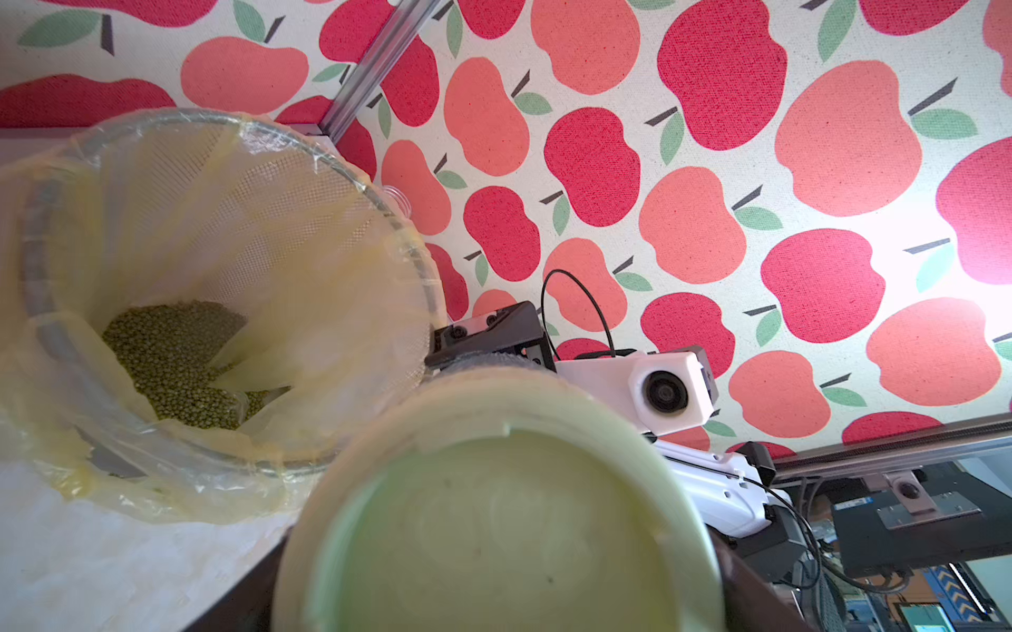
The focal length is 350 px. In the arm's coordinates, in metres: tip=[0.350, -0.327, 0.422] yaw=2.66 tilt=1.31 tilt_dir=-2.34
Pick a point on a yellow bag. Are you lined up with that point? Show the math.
Yellow bag: at (181, 205)
Where the gripper would land, going straight down: (149, 596)
Error right in the image ≈ -0.125 m (as if seen from straight overhead; perspective puts the point's pixel right of the landing spot)
Error up in the image ≈ 0.198 m
Image right, in the arm's axes = (cos(yaw), sin(yaw)) = (cos(2.66), sin(2.66)) = (-0.886, 0.463)
Image up, in the arm's axes = (-sin(yaw), cos(yaw)) = (-0.463, -0.886)
Move = error right * image right + error up * image up = -0.125 * (-0.886, 0.463) + 0.198 * (-0.463, -0.886) = (0.019, -0.233) m
Target = tip + move = (0.350, -0.327) + (0.019, -0.233) = (0.369, -0.560) m
Distance to move = sqrt(0.019^2 + (-0.233)^2) = 0.234 m
Lined up (within 0.02 m)? 0.234 >= 0.02, so no
